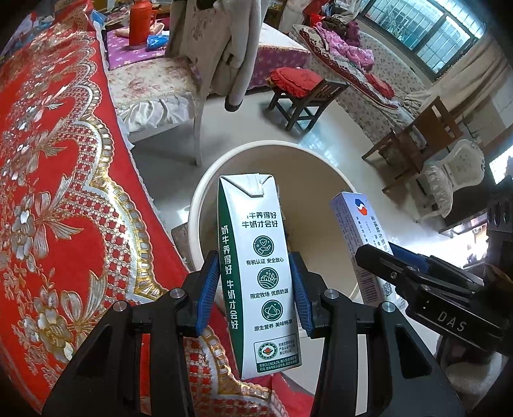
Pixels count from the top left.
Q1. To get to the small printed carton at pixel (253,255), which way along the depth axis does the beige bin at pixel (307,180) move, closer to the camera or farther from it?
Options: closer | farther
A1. closer

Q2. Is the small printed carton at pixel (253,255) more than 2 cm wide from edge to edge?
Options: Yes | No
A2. Yes

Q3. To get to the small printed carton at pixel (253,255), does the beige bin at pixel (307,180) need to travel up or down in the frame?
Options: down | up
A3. down

